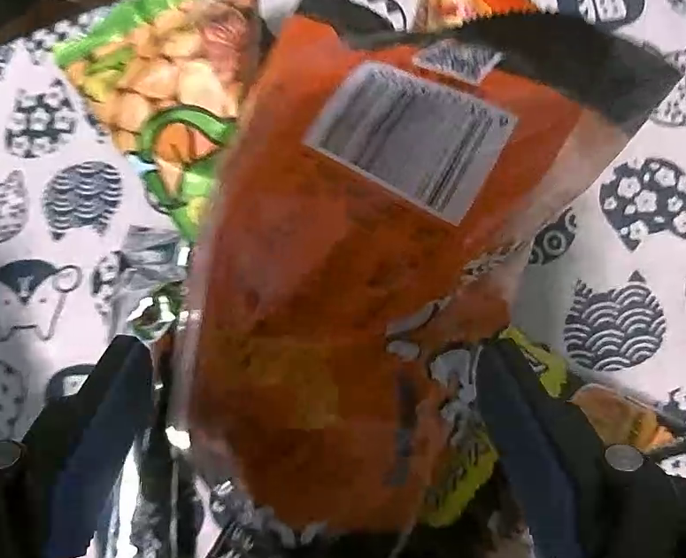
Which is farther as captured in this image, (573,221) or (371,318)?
(573,221)

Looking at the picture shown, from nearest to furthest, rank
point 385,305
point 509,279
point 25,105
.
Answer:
point 385,305, point 509,279, point 25,105

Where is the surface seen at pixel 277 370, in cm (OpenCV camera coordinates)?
(-1.3, 1.8, 10.8)

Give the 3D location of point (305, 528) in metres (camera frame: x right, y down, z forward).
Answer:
(-0.008, 0.061, 0.124)

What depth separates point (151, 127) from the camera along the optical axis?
146 mm

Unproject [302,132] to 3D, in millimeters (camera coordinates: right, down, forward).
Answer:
(-7, -27, 98)

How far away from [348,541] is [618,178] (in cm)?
15.8

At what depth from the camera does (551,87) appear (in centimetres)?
8.5

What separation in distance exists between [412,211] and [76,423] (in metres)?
0.067

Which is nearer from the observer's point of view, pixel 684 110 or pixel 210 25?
pixel 210 25

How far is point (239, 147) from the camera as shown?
0.105m

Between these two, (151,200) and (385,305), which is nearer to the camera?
(385,305)

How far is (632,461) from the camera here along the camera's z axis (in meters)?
0.076

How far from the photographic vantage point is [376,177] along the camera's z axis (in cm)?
9.3

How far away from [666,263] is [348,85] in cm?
14.9

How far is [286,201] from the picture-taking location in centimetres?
9.7

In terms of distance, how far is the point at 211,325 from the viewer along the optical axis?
0.106m

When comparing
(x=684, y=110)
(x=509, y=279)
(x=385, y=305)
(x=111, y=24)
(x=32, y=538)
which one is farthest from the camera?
(x=684, y=110)

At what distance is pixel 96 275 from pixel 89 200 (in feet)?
0.110

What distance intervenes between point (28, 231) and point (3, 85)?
0.082m

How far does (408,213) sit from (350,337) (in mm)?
31

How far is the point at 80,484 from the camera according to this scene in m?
0.076

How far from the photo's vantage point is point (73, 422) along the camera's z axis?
81mm
